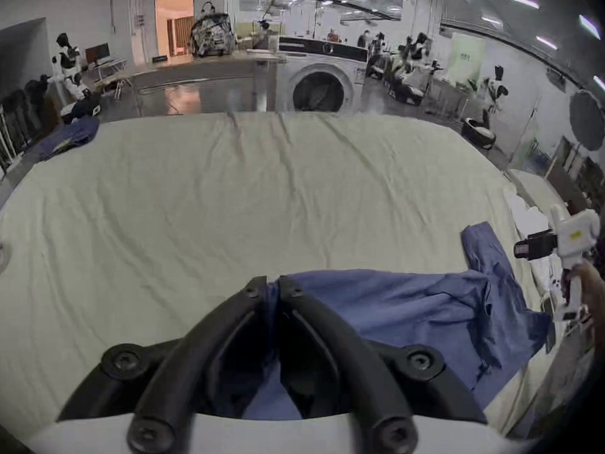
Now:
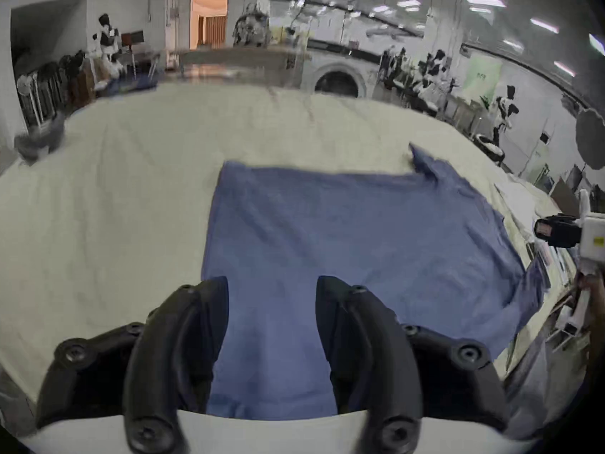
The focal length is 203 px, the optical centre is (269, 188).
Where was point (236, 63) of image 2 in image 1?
[199, 77]
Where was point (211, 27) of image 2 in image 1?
[180, 29]
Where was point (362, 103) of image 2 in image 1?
[357, 123]
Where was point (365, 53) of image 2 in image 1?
[348, 48]
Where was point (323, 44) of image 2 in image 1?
[299, 42]
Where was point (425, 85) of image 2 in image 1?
[408, 71]
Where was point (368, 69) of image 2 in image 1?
[354, 68]
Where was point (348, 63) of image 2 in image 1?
[331, 63]
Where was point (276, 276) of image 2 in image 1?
out of view
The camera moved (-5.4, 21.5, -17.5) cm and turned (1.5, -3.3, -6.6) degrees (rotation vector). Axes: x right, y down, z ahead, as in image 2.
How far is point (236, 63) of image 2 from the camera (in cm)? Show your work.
Match in image 1: (199, 77)
Lens distortion: too large to triangulate
Estimated depth ≈ 118.7 cm
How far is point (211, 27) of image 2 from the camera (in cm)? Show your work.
Match in image 1: (180, 29)
Lens distortion: too large to triangulate
Estimated depth ≈ 464.6 cm
